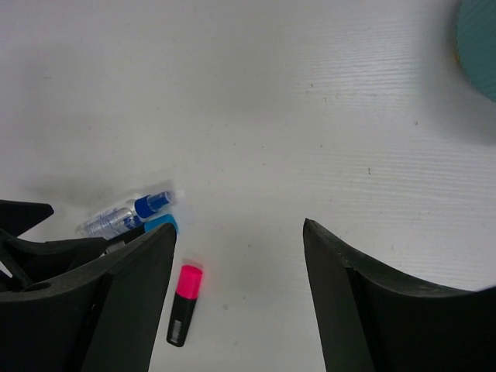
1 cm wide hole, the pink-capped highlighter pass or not no
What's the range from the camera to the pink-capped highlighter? about 34.5 cm
